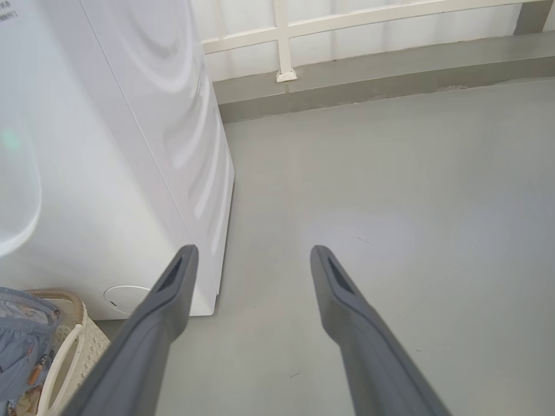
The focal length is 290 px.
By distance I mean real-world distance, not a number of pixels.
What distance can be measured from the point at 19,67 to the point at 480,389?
0.564 metres

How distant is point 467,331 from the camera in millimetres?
411

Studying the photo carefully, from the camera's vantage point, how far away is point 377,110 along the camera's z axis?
0.919 m

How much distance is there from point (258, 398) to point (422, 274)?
0.312 meters

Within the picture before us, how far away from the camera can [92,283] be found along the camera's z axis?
1.240ft

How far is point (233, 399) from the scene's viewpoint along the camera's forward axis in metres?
0.377

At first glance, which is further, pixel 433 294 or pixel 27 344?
pixel 433 294

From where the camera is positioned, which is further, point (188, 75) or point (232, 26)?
point (232, 26)

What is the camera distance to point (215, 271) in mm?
481

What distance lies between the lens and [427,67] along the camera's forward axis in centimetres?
94.4

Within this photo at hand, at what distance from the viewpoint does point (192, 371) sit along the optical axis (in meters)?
0.408

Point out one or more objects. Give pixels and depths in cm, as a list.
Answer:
- white railing (369,18): 93.8 cm

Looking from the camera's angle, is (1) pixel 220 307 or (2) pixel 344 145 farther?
(2) pixel 344 145

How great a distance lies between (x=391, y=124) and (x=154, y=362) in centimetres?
89.3

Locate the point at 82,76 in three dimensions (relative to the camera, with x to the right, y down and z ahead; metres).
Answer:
(-0.148, -0.100, 0.199)

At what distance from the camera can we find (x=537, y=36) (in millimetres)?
1011

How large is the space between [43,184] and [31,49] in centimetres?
13.3

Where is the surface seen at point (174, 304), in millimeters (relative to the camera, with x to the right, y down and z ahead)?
(-28, 27, 77)
